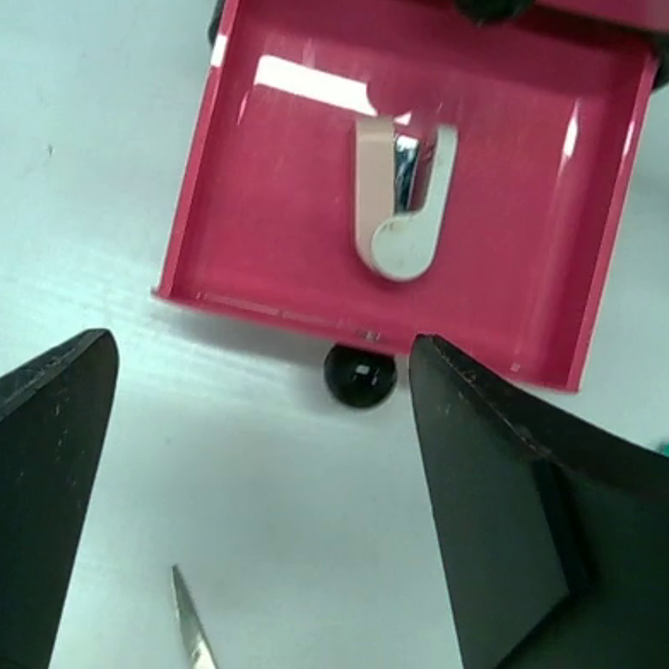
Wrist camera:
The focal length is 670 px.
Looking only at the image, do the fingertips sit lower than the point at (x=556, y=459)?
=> no
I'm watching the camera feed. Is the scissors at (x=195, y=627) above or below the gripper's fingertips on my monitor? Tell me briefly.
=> The scissors at (x=195, y=627) appears below the gripper's fingertips in the camera image.
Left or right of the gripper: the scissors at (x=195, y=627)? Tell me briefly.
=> left
